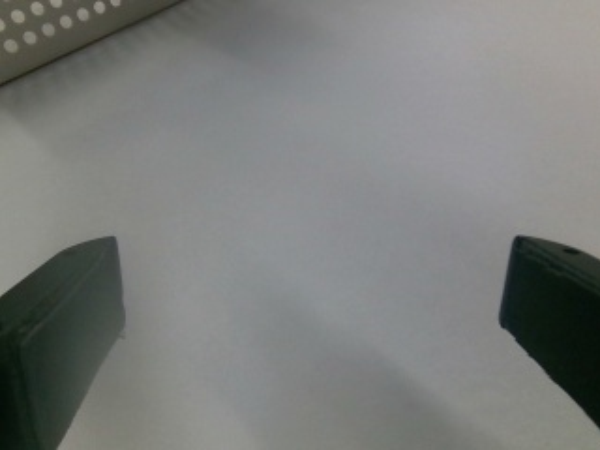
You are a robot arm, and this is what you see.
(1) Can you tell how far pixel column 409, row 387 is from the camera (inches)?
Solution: Approx. 5.5 in
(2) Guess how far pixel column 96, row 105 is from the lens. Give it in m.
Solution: Approx. 0.266 m
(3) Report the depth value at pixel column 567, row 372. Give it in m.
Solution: Approx. 0.078 m
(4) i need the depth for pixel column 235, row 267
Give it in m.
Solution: Approx. 0.176 m
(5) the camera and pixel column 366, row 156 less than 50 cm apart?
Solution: Yes
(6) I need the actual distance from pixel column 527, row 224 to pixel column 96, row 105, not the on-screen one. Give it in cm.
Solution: Approx. 26.2 cm
